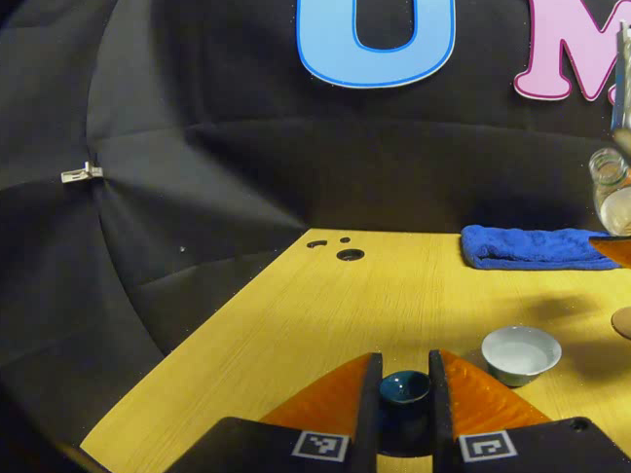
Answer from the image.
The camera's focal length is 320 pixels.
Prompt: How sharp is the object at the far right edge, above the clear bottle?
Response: Blurry and out of focus

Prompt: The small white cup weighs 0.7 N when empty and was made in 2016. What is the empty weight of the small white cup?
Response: 0.7 N

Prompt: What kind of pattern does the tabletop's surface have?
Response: Woodgrain

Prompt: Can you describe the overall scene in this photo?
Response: A gripper with orange fingers holds a small dark teal cup-like object over a light wooden table. A small white cup and a folded towel are on the table, with part of a clear bottle at the right edge. Black fabric hangs behind, decorated with large colourful letters.

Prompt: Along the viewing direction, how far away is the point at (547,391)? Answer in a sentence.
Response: It's about 21 centimeters away.

